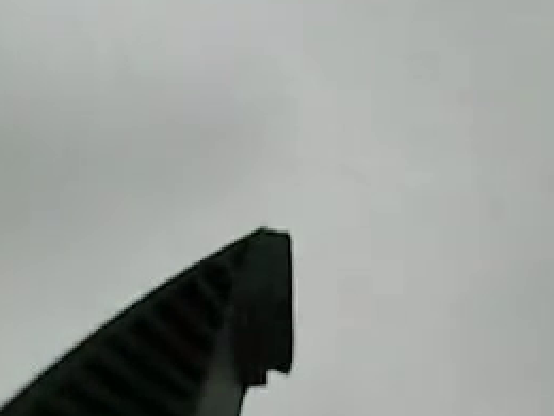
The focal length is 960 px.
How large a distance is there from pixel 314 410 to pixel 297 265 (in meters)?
0.03

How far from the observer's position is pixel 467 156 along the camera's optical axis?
0.20 m

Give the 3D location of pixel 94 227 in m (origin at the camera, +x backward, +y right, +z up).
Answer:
(-0.214, -0.040, -0.004)

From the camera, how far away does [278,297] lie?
0.414 ft

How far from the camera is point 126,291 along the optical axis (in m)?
0.21

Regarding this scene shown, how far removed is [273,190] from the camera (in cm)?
20.8

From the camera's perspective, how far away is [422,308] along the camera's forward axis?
206mm

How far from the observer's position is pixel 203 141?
0.21m

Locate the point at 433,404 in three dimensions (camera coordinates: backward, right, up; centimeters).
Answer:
(-20.7, 3.3, -4.1)

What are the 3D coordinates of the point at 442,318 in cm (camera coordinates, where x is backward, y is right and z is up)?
(-20.5, 3.5, -2.3)

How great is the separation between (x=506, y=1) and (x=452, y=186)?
0.04 metres

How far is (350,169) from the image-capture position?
0.674ft

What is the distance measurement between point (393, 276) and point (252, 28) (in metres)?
0.06

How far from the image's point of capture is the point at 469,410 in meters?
0.21

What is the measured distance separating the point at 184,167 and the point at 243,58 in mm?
27

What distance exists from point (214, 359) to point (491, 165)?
4.30 inches

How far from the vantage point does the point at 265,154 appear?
20.8cm
